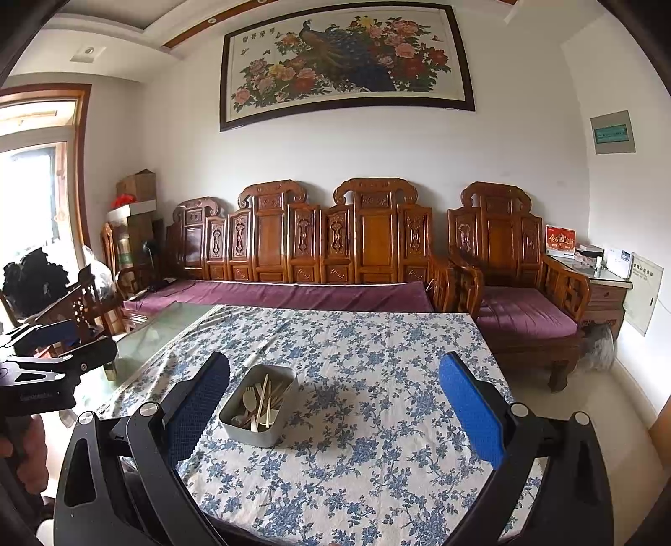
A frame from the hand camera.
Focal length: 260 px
depth to the tin at pixel (260,405): 51 cm
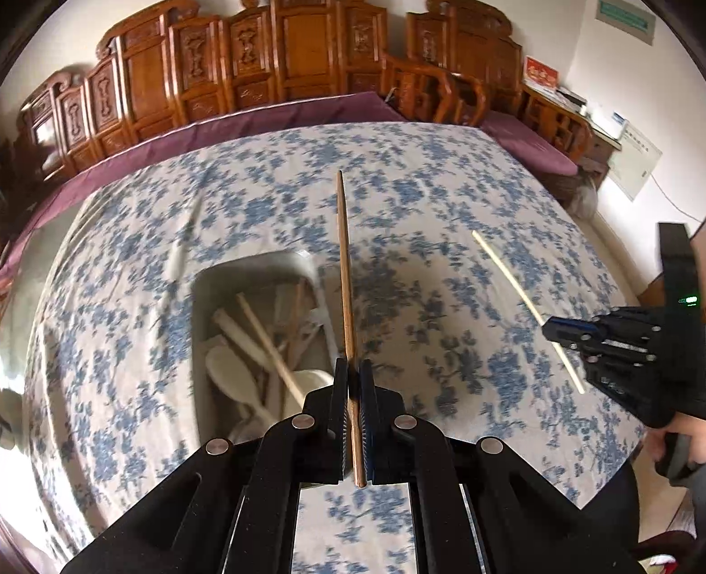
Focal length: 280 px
depth to the tablecloth at pixel (444,181): 45 cm
